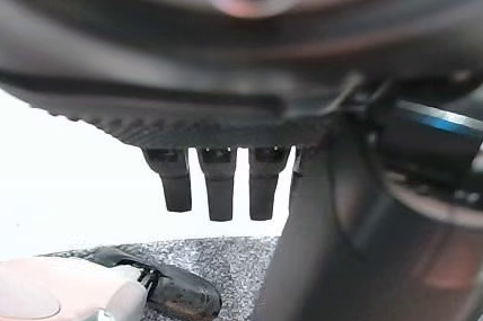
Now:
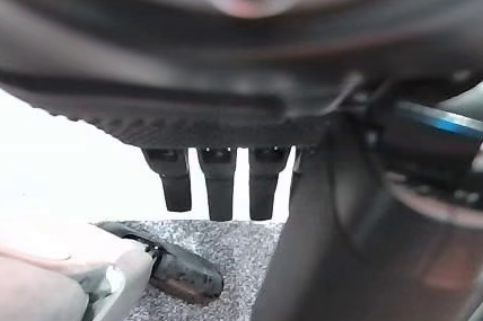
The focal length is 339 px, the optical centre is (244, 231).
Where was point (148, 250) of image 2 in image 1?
[143, 276]
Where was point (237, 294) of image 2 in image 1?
[236, 311]
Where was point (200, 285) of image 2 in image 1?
[198, 305]
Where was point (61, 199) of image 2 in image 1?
[56, 228]
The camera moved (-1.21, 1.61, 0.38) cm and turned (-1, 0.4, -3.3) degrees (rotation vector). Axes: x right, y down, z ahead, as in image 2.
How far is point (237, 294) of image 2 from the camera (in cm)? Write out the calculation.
Match in image 1: (236, 311)
Lens distortion: small
Without the rotation = (236, 311) rotated by (1, -0.4, 3.3) degrees = (229, 304)
Parallax in y = 304 − 294 = 10 px
Pixels from centre = 304 − 231 = 73 px
Depth = (focal length × move down − pixels from centre × move ahead) ÷ parallax = (339 × 1.61 − 73 × 0.38) ÷ 10 = (545.79 − 27.74) ÷ 10 = 518.05 ÷ 10 = 51.8 cm
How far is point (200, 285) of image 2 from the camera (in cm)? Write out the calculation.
Match in image 1: (198, 305)
Lens distortion: small
Without the rotation = (198, 305) rotated by (1, -0.4, 3.3) degrees = (192, 296)
Parallax in y = 296 − 285 = 11 px
Pixels from centre = 296 − 231 = 65 px
Depth = (focal length × move down − pixels from centre × move ahead) ÷ parallax = (339 × 1.61 − 65 × 0.38) ÷ 11 = (545.79 − 24.7) ÷ 11 = 521.09 ÷ 11 = 47.4 cm
